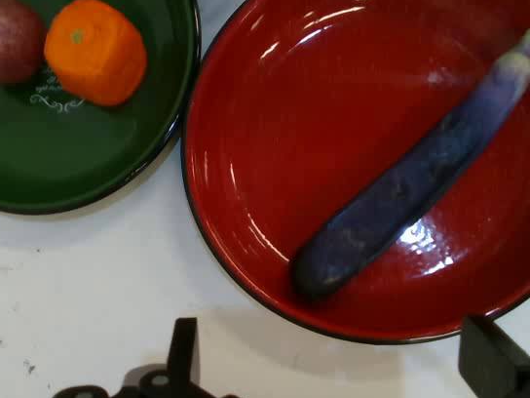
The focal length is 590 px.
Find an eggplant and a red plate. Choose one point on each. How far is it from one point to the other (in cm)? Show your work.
Eggplant: at (368, 225), depth ≈ 34.7 cm
Red plate: at (317, 92), depth ≈ 39.6 cm
Offset in the image plane ≈ 9.3 cm
Depth offset = 39.6 − 34.7 = 4.9 cm
Total distance = √(offset in the image plane² + depth offset²) = √(9.3² + 4.9²) = 10.5 cm
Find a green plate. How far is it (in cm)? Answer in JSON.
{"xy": [26, 148], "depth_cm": 43.2}
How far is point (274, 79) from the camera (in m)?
0.400
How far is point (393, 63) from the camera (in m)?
0.388
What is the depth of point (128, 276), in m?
0.410
